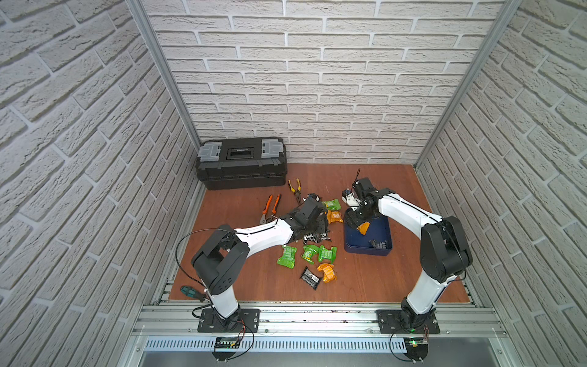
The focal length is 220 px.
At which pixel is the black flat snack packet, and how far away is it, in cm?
(309, 278), 83.3 cm
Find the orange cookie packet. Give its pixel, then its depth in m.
(329, 274), 0.843 m
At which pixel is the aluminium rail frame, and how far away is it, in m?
(316, 334), 0.736 m
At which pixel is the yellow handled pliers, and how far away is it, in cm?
(299, 187), 111.6 cm
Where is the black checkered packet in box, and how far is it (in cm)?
(382, 245), 91.1 cm
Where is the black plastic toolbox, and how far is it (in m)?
(235, 163), 0.994 m
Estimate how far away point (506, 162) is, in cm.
72.7
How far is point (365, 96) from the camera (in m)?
0.965
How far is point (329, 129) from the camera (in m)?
1.105
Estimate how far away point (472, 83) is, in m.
0.881
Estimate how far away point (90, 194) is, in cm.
57.1
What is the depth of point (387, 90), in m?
0.947
